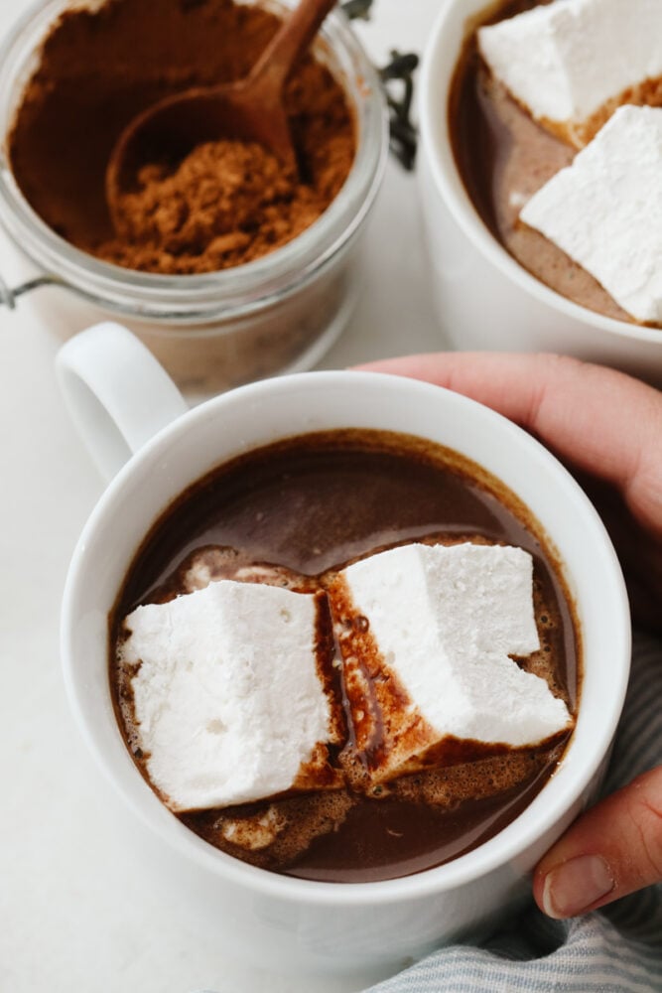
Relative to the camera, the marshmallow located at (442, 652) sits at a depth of 28.3 cm.
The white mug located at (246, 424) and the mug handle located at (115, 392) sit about 2.5 cm from each other.
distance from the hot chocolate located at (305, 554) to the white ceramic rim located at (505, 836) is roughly 6.4 cm
